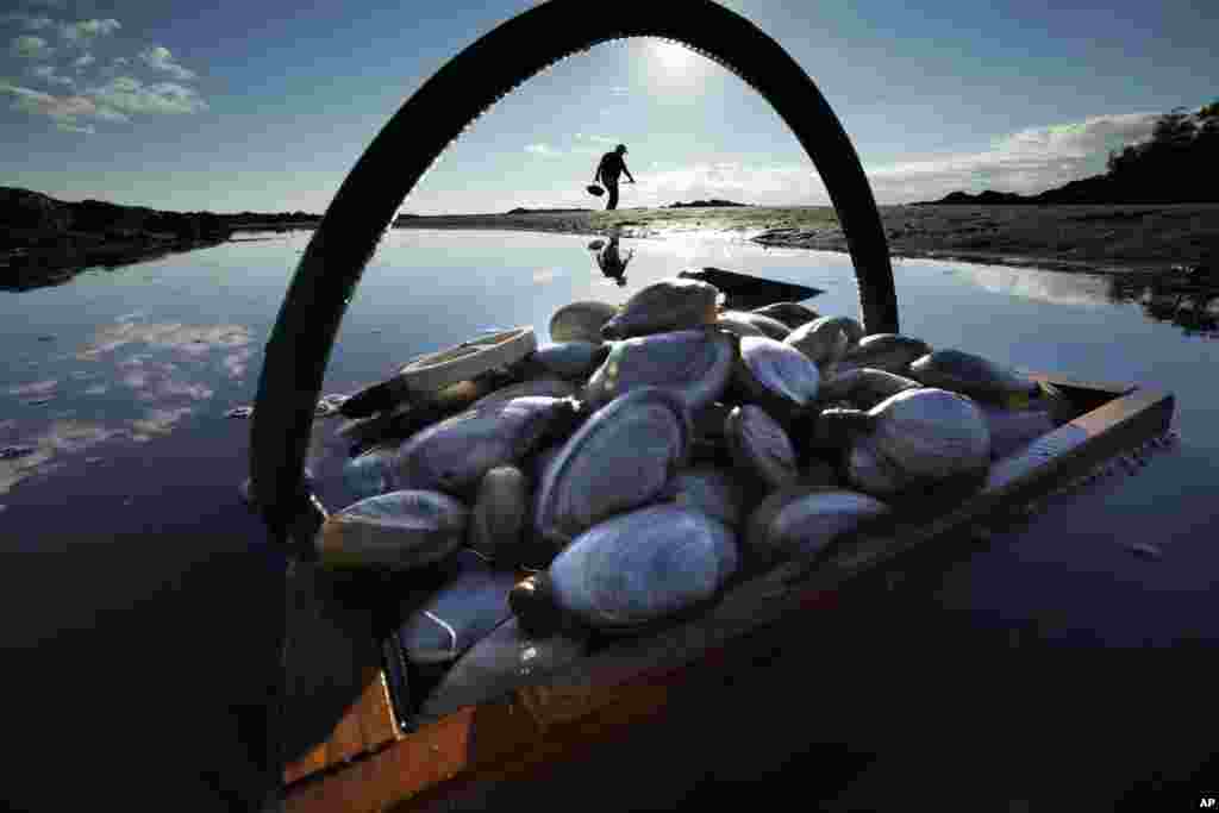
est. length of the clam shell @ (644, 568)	0.07 metres
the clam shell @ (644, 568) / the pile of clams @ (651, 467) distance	0.07 metres
